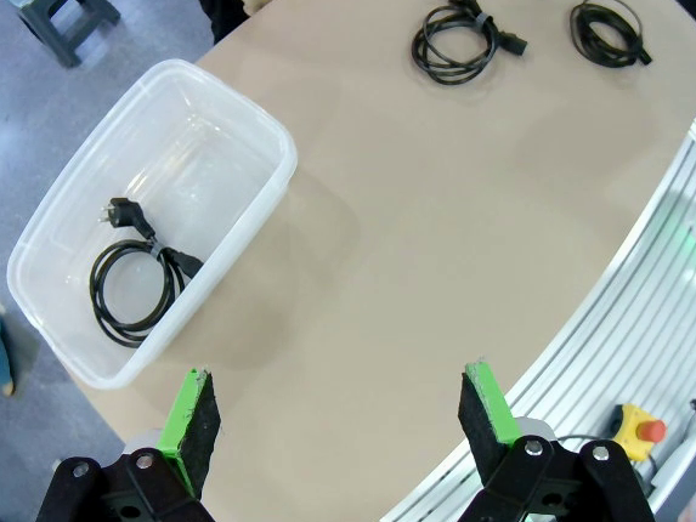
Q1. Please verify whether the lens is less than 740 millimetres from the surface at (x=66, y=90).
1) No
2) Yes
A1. 1

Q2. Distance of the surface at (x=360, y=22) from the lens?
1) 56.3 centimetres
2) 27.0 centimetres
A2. 1

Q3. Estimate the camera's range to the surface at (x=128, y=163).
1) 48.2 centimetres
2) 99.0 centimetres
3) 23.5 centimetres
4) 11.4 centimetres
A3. 1

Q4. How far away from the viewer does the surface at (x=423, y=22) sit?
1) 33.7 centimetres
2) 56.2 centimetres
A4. 2

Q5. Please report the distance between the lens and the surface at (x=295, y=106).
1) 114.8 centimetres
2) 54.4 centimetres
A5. 2

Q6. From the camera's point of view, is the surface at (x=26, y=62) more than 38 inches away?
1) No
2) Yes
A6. 2

